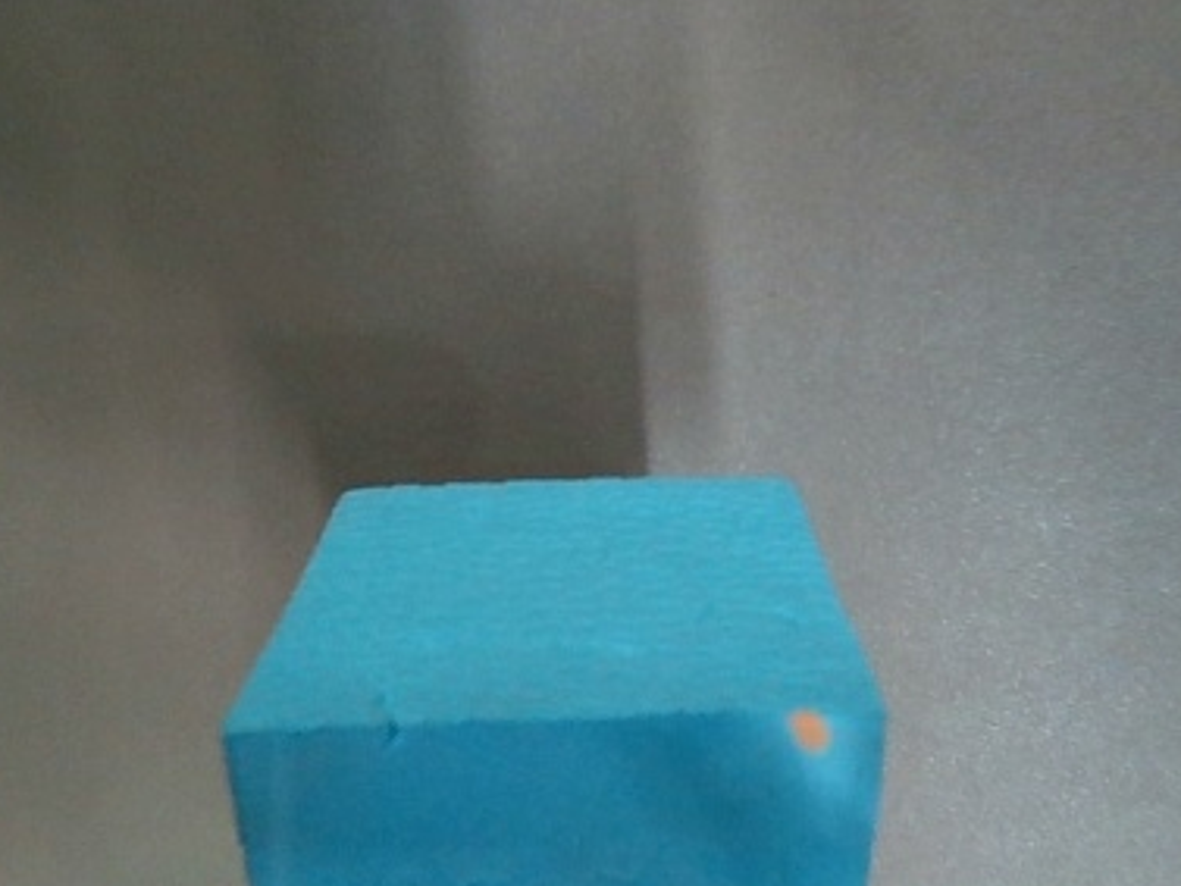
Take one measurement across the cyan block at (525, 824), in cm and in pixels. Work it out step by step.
Actual span ~ 5.7 cm
Opposite edges: (239, 824), (872, 824)
Span in pixels = 872 - 239 = 633 px
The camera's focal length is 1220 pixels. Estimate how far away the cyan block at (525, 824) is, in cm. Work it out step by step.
Depth = focal length * actual span / span in pixels = 1220 * 5.7 / 633 = 11.0 cm
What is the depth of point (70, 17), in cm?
21.5
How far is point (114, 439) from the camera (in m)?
0.232
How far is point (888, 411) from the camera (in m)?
0.229
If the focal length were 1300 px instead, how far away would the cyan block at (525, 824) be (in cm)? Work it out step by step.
Depth = focal length * actual span / span in pixels = 1300 * 5.7 / 633 = 11.7 cm
